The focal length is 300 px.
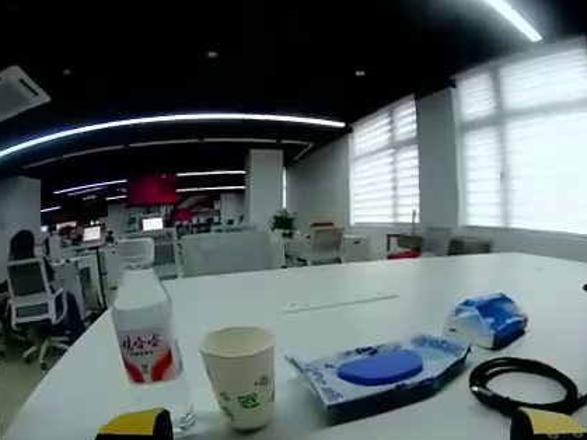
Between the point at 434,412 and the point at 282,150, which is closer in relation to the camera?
the point at 434,412

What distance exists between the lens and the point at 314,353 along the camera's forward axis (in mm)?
389

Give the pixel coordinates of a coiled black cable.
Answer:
[523, 386]

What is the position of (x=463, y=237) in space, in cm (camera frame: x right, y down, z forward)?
(155.7, 11.6, 243.9)

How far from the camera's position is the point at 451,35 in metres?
2.278

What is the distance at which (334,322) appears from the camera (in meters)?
0.521

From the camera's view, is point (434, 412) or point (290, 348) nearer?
point (434, 412)

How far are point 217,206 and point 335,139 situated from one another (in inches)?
106.12

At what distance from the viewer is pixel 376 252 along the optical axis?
3959mm

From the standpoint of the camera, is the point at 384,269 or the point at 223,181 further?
the point at 223,181

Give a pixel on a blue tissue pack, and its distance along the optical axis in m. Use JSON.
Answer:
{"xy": [488, 320], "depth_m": 0.378}

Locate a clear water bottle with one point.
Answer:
(147, 341)

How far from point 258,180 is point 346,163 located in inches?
74.85

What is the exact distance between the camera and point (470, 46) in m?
2.387

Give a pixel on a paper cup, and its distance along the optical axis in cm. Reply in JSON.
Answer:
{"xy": [240, 376], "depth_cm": 21.2}

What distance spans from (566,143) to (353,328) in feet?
8.158

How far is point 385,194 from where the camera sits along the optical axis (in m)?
4.164

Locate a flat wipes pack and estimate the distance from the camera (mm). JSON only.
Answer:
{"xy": [380, 372], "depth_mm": 284}

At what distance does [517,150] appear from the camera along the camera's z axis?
2.080 m

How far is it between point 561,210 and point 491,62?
1.706 m

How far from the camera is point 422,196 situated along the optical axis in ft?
11.030

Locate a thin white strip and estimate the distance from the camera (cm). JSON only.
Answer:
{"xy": [341, 301], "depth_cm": 66.5}

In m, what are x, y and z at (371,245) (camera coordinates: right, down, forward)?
(1.093, 0.355, 4.056)
